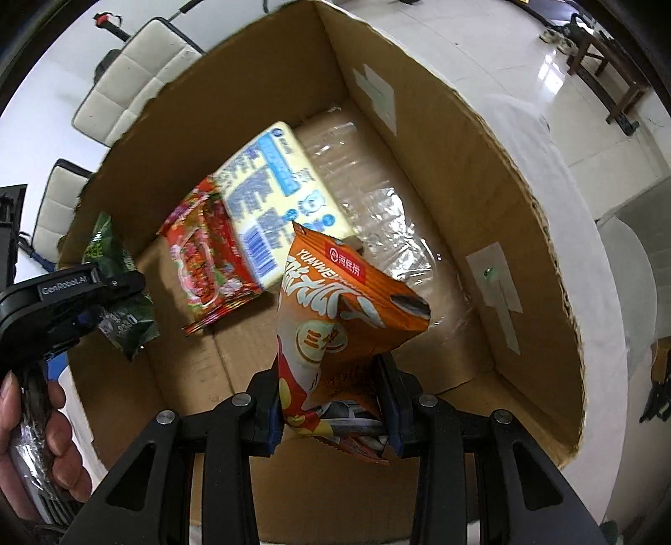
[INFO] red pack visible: Yes
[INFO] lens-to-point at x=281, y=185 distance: 14.6 centimetres
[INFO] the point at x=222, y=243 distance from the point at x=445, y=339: 17.8 centimetres
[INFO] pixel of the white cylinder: Can't see any white cylinder
